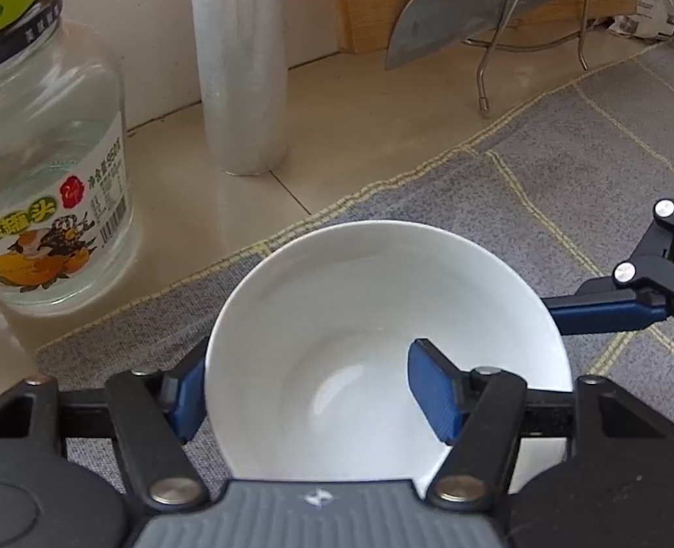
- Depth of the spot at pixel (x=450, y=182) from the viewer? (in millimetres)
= 269
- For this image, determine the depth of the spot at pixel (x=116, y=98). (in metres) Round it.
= 0.17
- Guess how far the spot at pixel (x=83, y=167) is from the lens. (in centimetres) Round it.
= 16
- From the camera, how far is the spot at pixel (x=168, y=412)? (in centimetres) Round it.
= 10
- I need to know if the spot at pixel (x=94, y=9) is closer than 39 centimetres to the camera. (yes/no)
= yes
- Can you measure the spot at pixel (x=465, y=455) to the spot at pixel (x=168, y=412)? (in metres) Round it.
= 0.07
